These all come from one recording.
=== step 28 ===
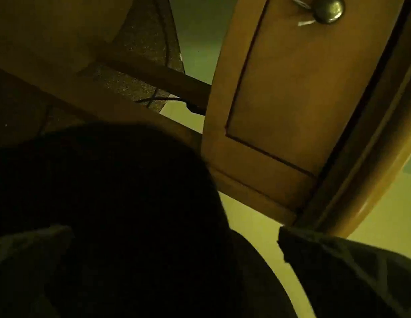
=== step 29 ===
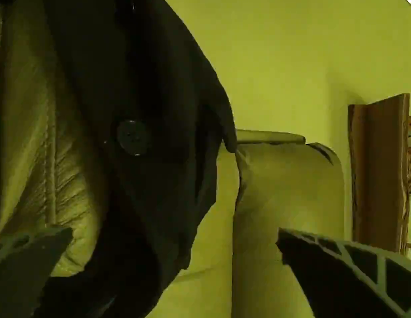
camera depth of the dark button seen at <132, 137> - 17 cm
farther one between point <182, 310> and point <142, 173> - point <182, 310>
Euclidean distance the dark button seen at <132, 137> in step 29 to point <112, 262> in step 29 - 8 cm
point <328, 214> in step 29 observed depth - 75 cm
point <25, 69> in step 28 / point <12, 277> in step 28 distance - 36 cm
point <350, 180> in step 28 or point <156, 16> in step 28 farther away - point <156, 16> in step 28
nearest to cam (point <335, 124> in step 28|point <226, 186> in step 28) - point <335, 124> in step 28
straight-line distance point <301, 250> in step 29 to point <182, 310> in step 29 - 57 cm
